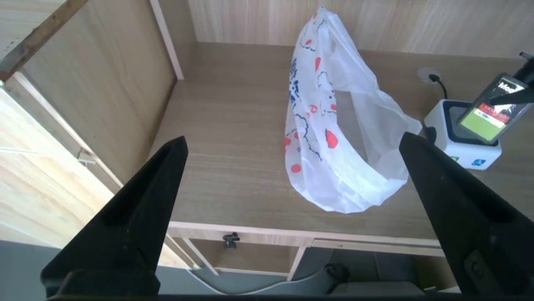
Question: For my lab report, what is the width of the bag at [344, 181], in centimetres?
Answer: around 27.0 centimetres

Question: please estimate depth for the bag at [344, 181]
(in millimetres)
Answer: around 401 millimetres

